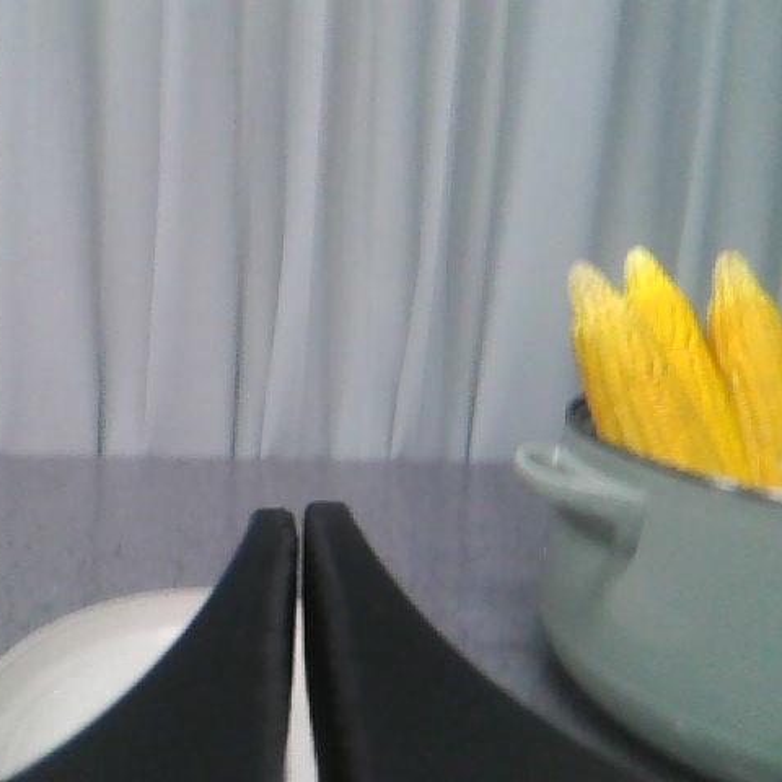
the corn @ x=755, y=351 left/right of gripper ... right
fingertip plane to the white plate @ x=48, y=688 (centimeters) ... 19
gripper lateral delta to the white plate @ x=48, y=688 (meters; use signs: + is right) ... -0.11
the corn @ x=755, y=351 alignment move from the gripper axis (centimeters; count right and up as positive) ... (27, -10)
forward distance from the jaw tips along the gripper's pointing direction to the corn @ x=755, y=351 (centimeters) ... 33
